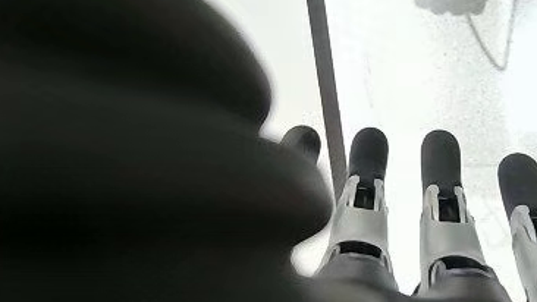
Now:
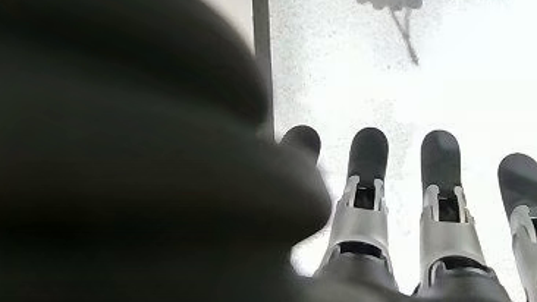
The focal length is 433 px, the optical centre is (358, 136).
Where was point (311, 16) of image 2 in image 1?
[365, 15]
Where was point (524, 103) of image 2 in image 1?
out of view
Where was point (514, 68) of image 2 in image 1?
out of view
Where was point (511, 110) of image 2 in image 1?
out of view
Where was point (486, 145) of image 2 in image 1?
out of view
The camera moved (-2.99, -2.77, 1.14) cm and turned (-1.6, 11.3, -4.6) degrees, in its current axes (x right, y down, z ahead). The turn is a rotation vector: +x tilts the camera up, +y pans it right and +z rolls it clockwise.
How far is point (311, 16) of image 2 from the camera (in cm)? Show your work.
In image 1: (365, 15)
Lens distortion: small
Without the rotation = (365, 15) rotated by (1.6, -11.3, 4.6) degrees = (289, -3)
Disparity in x = 289 − 311 = -22 px
Pixels from centre = 289 − 358 = -69 px
Depth = (focal length × move right − pixels from centre × move ahead) ÷ disparity = (433 × (-2.99) − (-69) × 1.14) ÷ (-22) = (-1294.67 − (-78.66)) ÷ (-22) = -1216.01 ÷ (-22) = 55.3 cm
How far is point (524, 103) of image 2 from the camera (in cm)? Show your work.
In image 1: out of view, so can't triangulate
Depth by eye ≈ 53.0 cm
